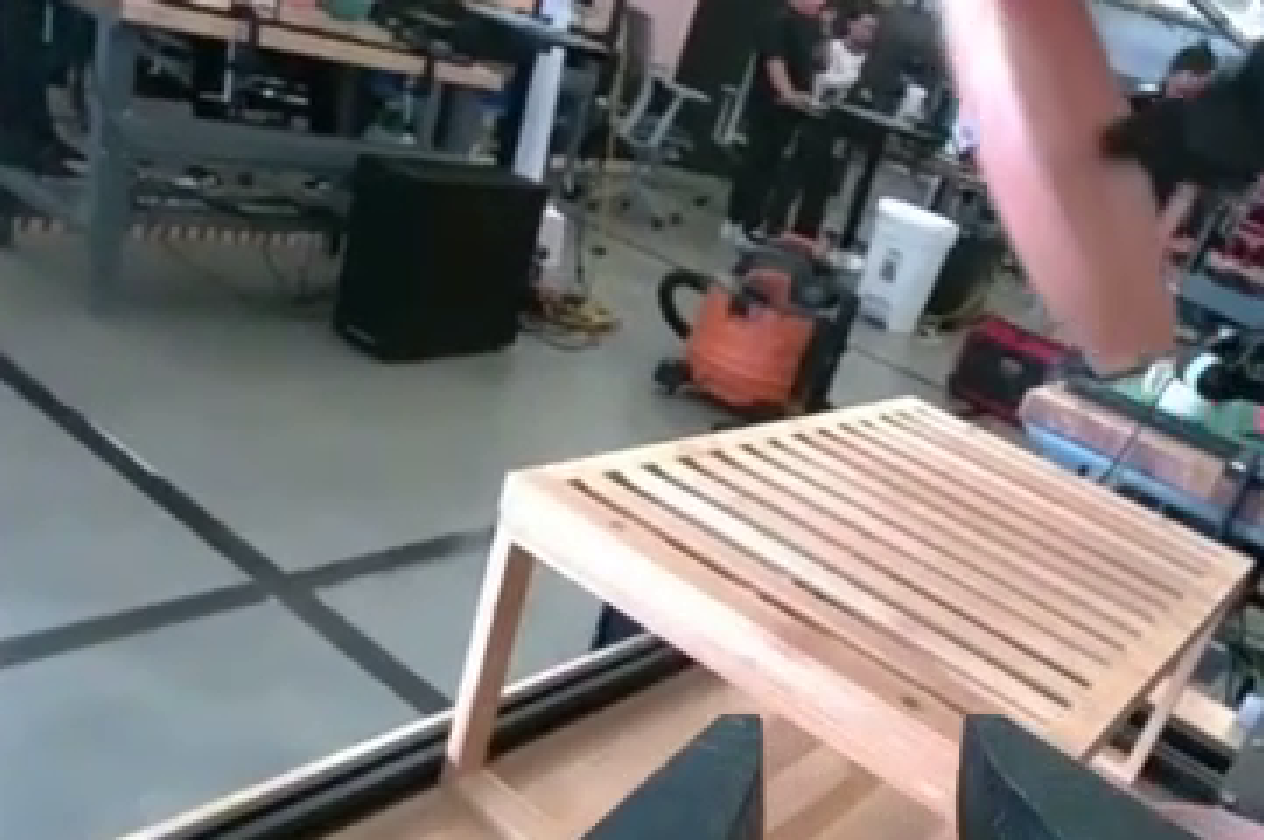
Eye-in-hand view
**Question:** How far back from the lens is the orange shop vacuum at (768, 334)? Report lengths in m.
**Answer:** I'd estimate 3.625 m.

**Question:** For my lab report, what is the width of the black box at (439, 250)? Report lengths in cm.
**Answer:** Something like 57.0 cm.

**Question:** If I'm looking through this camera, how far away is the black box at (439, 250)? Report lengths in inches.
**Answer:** Somewhere near 133.4 in.

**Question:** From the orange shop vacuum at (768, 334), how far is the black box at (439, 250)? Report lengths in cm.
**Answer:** 103.4 cm or so.

